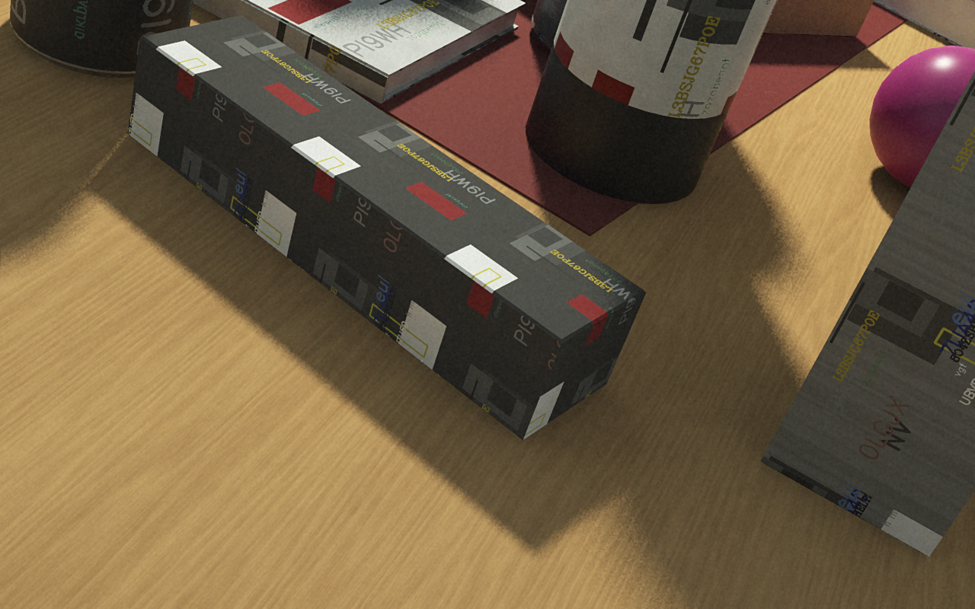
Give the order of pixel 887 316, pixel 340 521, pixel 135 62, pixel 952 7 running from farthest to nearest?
1. pixel 952 7
2. pixel 135 62
3. pixel 887 316
4. pixel 340 521

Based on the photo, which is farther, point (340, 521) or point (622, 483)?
point (622, 483)

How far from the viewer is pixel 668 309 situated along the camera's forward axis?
47.0 cm

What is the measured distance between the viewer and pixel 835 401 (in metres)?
0.39

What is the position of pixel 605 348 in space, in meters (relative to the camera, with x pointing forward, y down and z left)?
(0.402, 0.013, -0.036)

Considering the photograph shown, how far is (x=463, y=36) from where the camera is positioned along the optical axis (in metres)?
0.57

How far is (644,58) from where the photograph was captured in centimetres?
48.5

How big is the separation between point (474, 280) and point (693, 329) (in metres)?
0.11

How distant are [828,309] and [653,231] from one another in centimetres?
7.3

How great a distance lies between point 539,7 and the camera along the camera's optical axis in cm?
60.8

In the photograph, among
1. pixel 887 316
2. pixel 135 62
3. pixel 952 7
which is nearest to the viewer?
pixel 887 316

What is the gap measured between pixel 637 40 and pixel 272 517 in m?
0.24

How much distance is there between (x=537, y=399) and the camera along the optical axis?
1.252ft

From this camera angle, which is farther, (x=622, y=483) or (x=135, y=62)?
(x=135, y=62)

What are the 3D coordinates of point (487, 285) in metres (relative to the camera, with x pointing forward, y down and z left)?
(0.380, -0.006, 0.000)

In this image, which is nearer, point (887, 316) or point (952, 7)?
point (887, 316)

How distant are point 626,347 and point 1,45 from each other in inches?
10.11

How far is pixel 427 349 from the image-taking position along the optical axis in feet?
1.32

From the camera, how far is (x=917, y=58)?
1.902ft

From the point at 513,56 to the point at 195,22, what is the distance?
0.14 metres

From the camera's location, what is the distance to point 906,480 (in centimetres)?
39.2

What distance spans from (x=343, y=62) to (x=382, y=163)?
12.5cm

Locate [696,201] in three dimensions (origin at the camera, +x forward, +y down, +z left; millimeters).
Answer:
(539, -42, -86)
